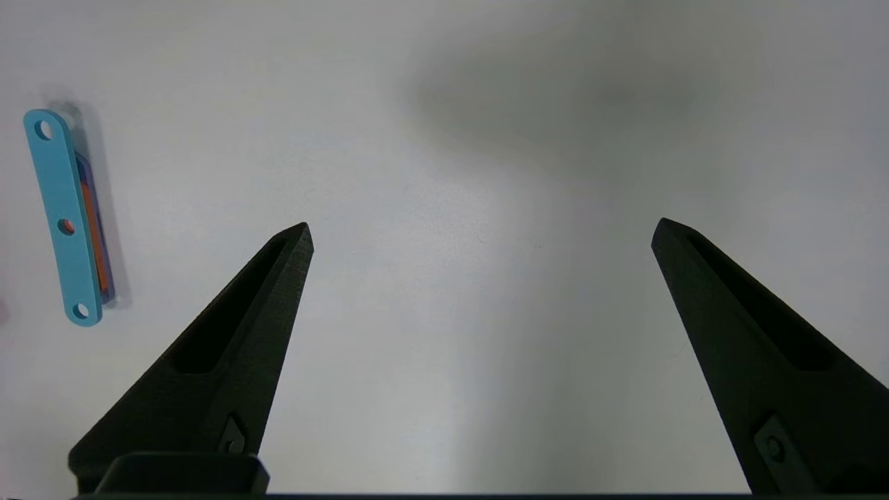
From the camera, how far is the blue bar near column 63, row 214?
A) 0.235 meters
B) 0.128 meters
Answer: A) 0.235 meters
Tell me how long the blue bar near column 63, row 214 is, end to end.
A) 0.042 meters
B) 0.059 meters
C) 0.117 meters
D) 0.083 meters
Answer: C) 0.117 meters
